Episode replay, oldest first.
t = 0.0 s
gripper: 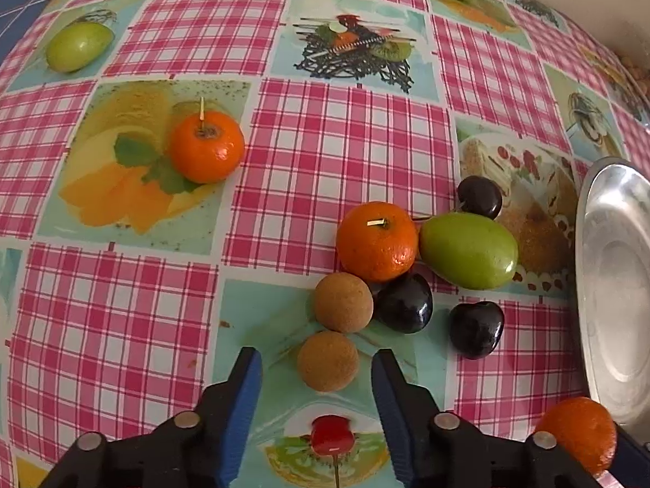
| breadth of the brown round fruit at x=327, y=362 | 2.5 cm |
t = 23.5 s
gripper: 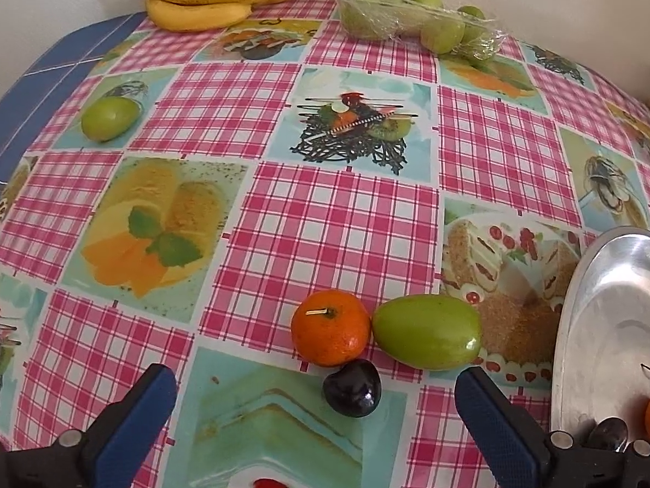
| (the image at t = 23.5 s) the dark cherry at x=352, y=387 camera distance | 14.1 cm |
